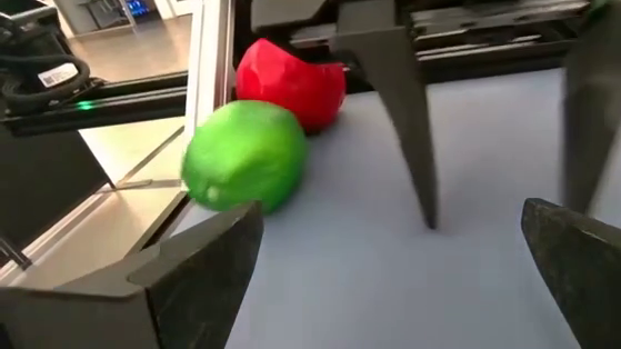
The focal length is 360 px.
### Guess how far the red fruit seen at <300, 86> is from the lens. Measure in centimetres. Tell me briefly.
The distance from the camera to the red fruit seen at <300, 86> is 20.9 cm.

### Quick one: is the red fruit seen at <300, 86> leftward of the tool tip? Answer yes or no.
yes

